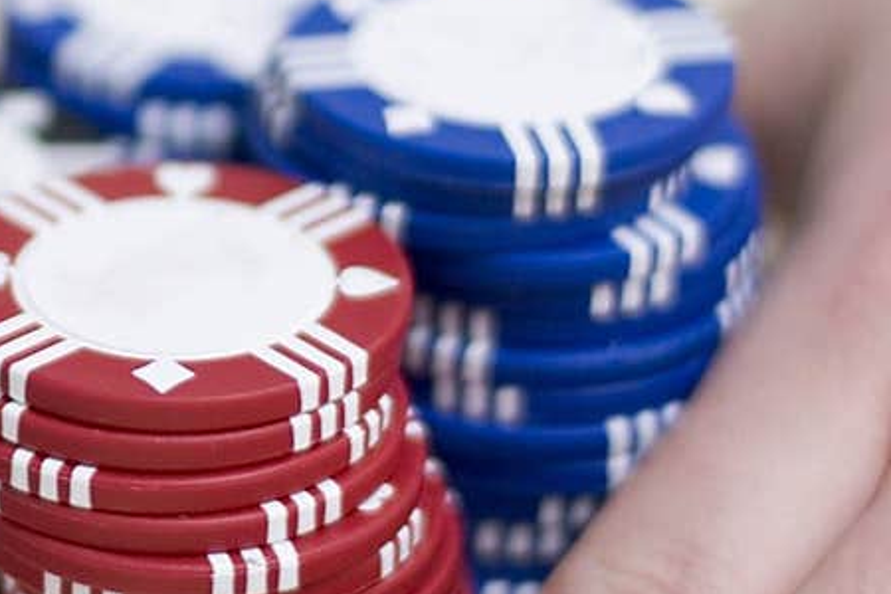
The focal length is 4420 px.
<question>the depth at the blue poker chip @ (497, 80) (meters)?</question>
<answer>Estimated at 0.387 meters.</answer>
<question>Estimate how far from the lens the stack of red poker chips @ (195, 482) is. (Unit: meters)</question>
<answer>Roughly 0.348 meters.</answer>
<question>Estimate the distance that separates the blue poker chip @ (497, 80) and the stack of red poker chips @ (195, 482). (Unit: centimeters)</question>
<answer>Around 5.8 centimeters, point to point.</answer>
